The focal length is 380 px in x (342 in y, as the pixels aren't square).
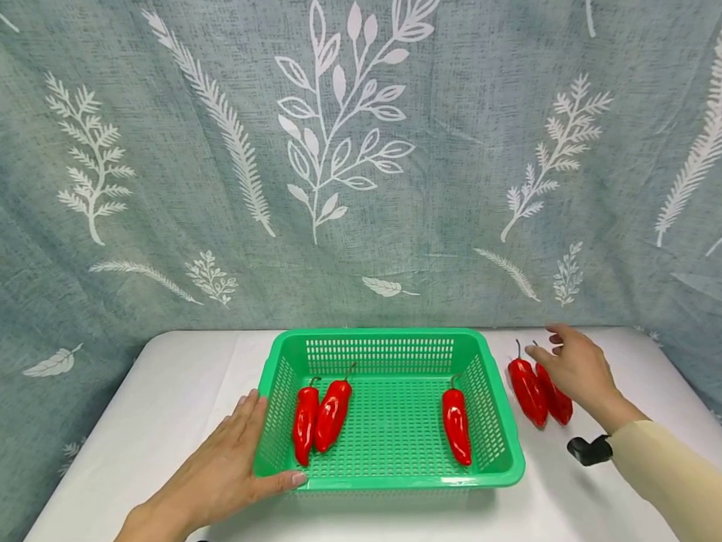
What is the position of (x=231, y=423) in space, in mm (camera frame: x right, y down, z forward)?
(-165, 217, 501)

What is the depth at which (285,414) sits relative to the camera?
0.589m

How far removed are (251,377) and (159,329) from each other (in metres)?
0.236

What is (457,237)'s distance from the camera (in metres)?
0.598

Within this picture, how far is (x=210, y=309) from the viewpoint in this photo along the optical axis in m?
0.750

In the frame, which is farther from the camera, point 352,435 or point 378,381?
point 378,381

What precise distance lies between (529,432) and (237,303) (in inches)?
22.26

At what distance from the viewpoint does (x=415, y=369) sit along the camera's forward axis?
0.679m

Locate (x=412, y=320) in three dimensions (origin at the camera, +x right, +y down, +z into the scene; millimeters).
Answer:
(101, 107, 743)

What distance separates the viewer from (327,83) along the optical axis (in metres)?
0.446

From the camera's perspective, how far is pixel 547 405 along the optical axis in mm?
602

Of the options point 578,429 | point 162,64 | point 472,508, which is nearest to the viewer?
point 162,64

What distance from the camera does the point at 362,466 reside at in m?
0.555

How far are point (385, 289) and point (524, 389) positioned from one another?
29.7 cm

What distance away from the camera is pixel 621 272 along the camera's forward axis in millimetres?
624

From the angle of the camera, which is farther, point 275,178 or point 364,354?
point 364,354

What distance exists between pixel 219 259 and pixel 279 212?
0.168 m

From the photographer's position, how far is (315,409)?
1.961 feet

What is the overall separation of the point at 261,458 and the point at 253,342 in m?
0.296

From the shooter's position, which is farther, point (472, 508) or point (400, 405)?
point (400, 405)

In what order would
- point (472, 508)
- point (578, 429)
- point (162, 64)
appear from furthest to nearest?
1. point (578, 429)
2. point (472, 508)
3. point (162, 64)

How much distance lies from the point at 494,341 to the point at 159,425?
604 millimetres

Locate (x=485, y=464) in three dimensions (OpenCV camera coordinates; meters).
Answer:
(0.169, 0.292, 0.510)
